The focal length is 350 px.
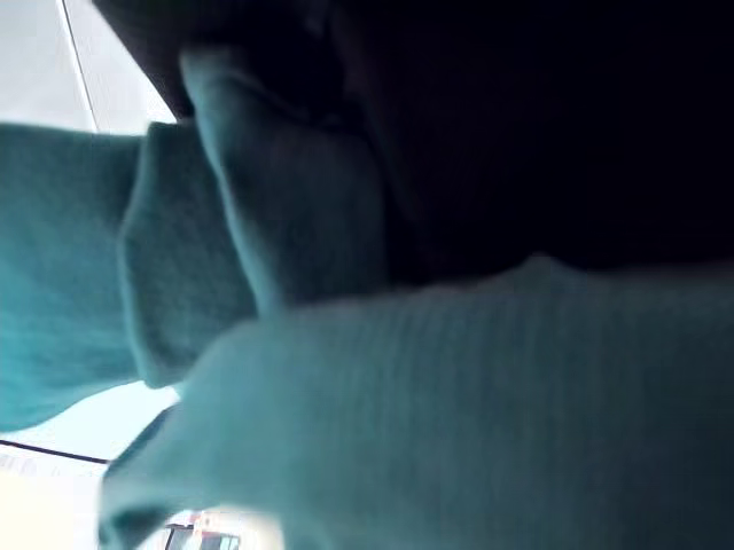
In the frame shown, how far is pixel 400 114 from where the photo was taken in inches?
2.74

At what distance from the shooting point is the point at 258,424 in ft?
0.223

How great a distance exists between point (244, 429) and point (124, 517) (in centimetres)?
3.9

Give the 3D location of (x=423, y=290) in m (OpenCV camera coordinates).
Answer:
(0.010, 0.001, 0.071)

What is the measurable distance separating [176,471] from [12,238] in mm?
64

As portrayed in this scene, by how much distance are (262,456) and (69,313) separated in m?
0.054

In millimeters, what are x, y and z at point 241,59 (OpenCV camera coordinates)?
(-26, -44, 67)

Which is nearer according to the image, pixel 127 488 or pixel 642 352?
pixel 642 352

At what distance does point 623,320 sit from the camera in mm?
60

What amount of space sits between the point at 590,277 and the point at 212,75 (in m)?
0.079

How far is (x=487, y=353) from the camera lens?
0.062 metres

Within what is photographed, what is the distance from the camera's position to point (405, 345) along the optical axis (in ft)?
0.214

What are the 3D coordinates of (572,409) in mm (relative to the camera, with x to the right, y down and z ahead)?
(31, 19, 54)

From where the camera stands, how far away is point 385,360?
0.208 ft

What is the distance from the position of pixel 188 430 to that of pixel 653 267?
0.099 metres

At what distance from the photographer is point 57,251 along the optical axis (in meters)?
0.076

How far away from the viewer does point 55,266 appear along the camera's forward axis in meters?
0.076

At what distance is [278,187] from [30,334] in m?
0.069

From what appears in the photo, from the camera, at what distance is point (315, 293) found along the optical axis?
0.074 m

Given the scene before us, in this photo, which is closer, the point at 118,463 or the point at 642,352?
the point at 642,352
